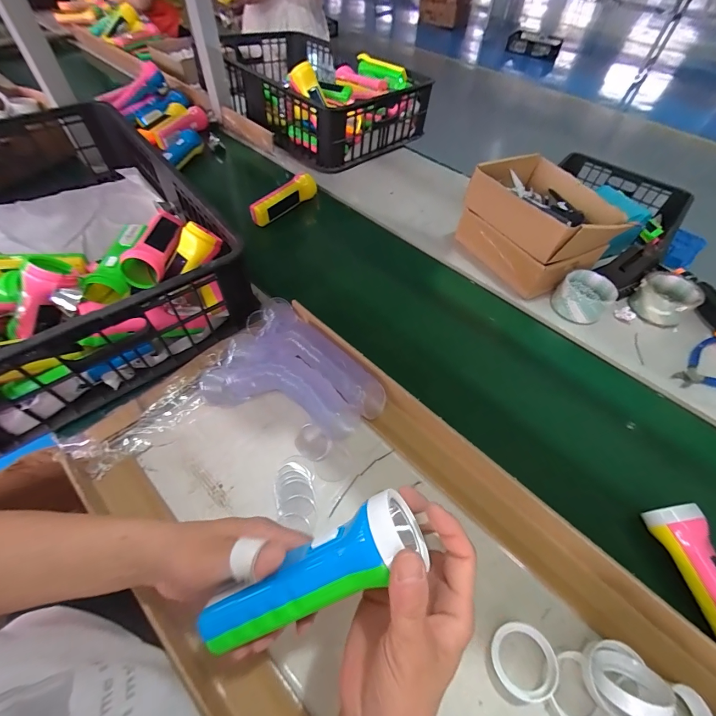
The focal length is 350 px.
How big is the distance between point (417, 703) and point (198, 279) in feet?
1.44

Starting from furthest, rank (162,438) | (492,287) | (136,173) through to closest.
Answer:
1. (136,173)
2. (492,287)
3. (162,438)

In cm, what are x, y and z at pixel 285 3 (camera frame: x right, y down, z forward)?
(-24.6, -120.9, 118.5)

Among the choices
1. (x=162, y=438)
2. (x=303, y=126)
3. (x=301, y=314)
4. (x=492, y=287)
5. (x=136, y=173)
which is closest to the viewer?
(x=162, y=438)

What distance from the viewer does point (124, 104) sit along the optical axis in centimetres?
96.7

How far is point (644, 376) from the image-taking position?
0.55 m

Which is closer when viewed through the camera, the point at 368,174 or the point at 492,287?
the point at 492,287

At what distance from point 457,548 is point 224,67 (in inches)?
47.86

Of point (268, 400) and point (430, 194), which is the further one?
point (430, 194)

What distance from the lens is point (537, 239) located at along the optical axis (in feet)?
1.82

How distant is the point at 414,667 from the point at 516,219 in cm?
60.2

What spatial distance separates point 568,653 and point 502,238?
1.849 feet

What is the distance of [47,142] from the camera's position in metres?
0.71

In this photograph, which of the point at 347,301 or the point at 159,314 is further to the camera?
the point at 347,301

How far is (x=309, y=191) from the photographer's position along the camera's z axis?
0.76m

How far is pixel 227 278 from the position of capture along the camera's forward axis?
46.1 centimetres

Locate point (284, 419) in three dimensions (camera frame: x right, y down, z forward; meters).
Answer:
(-0.096, 0.080, 0.453)

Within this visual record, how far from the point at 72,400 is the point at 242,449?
22.9 centimetres

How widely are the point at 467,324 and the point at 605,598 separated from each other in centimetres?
42.3

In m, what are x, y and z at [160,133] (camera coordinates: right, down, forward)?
(-0.487, -0.553, 0.854)

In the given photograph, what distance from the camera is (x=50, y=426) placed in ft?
1.43

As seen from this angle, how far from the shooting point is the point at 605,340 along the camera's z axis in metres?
0.58

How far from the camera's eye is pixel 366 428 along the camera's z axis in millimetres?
450
